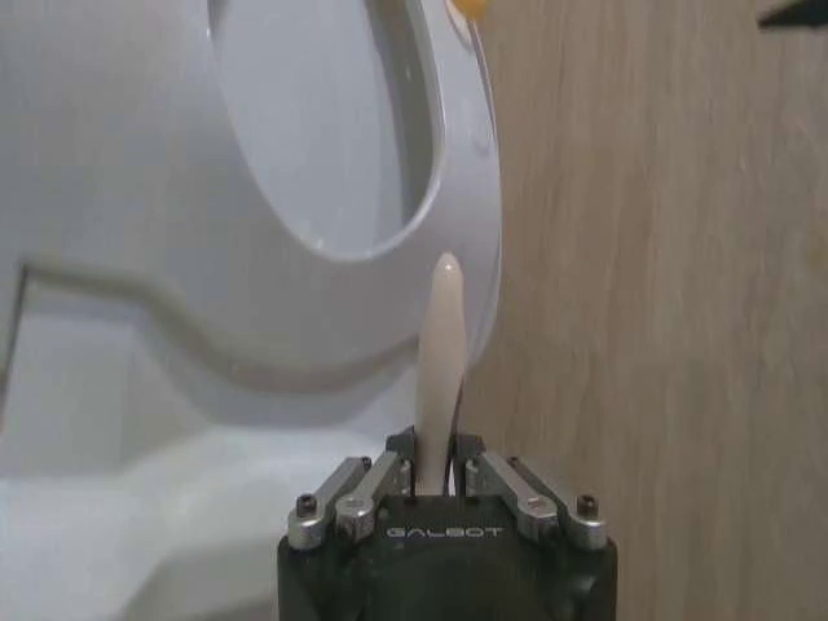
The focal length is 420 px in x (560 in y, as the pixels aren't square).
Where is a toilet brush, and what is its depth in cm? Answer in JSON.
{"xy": [440, 351], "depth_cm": 20.0}
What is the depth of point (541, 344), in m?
0.742
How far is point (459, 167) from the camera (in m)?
0.391
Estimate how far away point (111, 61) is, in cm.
22.3
